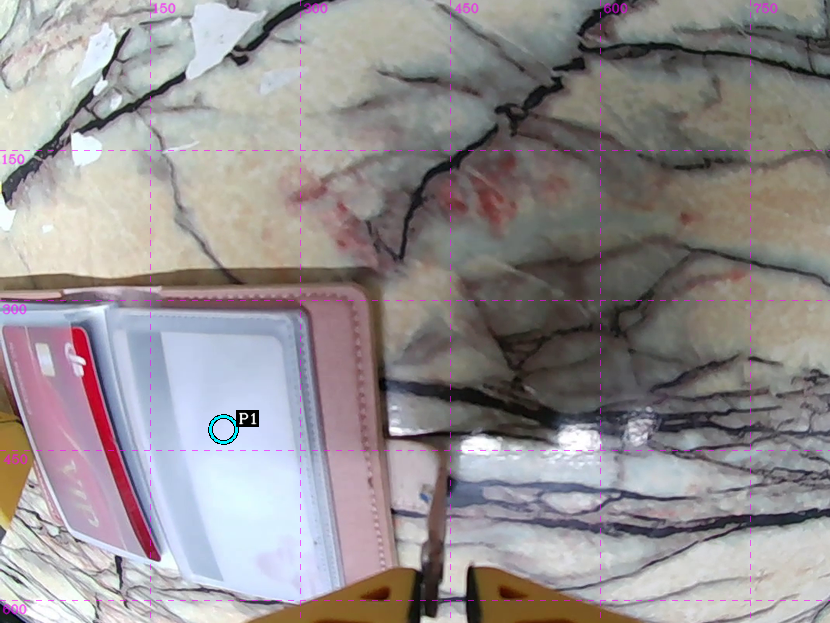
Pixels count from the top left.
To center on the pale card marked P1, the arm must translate left.
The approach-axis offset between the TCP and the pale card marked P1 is 3 cm.
